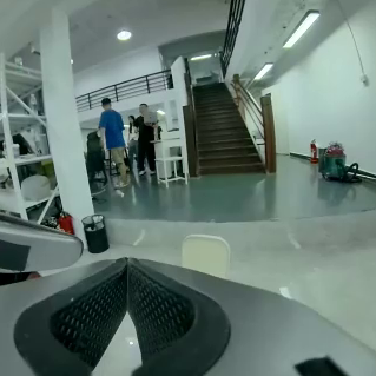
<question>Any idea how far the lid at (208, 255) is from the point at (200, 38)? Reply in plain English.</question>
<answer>The estimated distance from the point at (200, 38) to the lid at (208, 255) is 798 centimetres.</answer>
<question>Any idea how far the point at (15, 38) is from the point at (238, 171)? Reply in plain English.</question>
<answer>The estimated distance from the point at (238, 171) to the point at (15, 38) is 388 centimetres.</answer>
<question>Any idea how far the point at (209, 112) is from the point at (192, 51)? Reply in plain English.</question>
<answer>The estimated distance from the point at (192, 51) to the point at (209, 112) is 365 centimetres.</answer>
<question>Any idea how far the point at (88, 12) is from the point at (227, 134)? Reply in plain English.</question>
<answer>The estimated distance from the point at (227, 134) to the point at (88, 12) is 608 centimetres.</answer>
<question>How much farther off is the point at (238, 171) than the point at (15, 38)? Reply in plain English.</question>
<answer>The point at (238, 171) is more remote from the camera than the point at (15, 38) by 219 centimetres.</answer>
